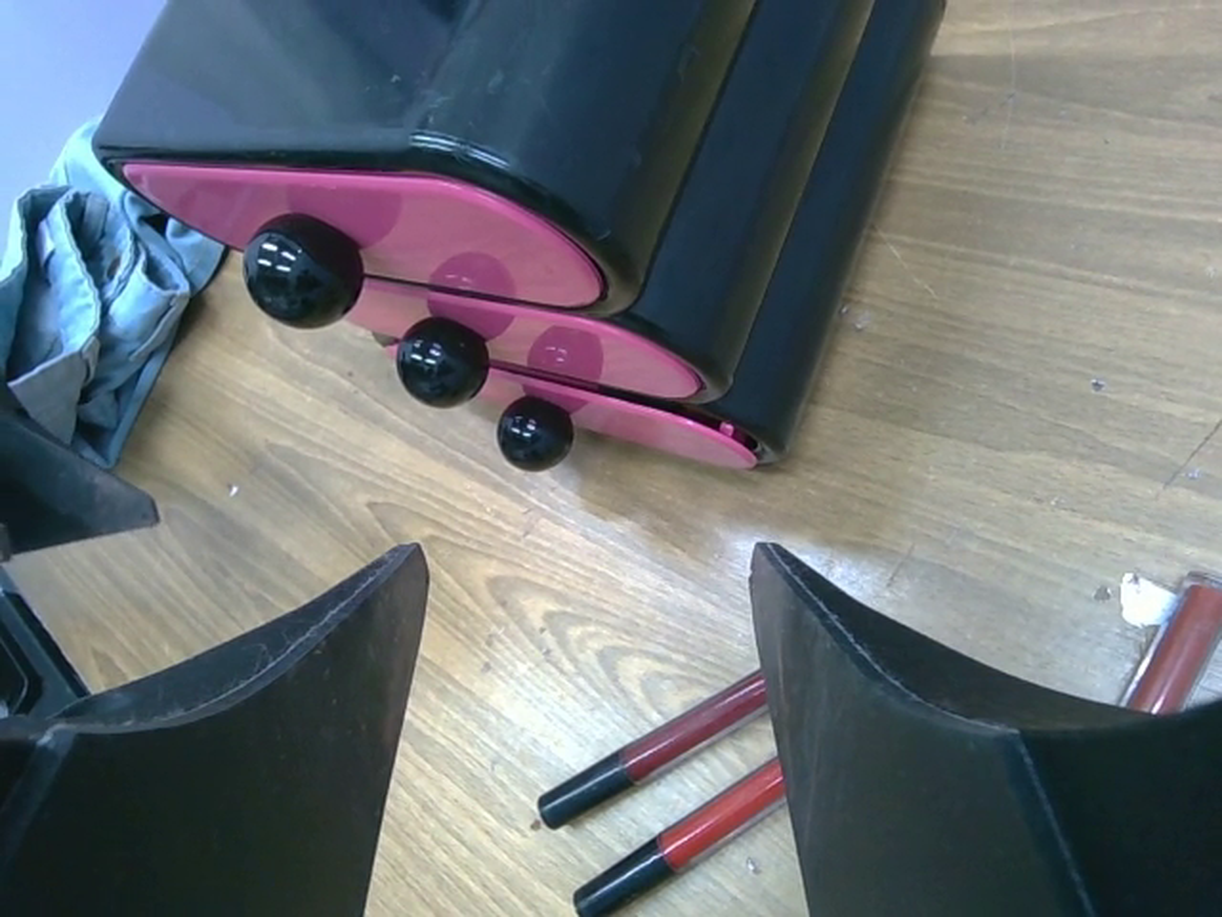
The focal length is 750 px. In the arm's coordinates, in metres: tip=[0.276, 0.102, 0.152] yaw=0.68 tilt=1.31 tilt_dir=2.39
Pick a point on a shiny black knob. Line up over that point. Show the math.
Shiny black knob: at (302, 268)
Going straight down, the gripper lands at: (777, 655)
Error right in the image ≈ -0.073 m
Error up in the image ≈ 0.083 m
Image right, in the arm's axes = (cos(yaw), sin(yaw)) = (cos(0.68), sin(0.68)) = (0.778, 0.629)
Image up, in the arm's axes = (-sin(yaw), cos(yaw)) = (-0.629, 0.778)
Move = error right × image right + error up × image up = -0.073 × (0.778, 0.629) + 0.083 × (-0.629, 0.778) = (-0.109, 0.019) m
Target = tip + move = (0.276, 0.102) + (-0.109, 0.019) = (0.167, 0.121) m
Distance to move = √((-0.109)² + 0.019²) = 0.111 m
Lined up before moving (within 0.02 m)? 0.111 ≥ 0.02, so no
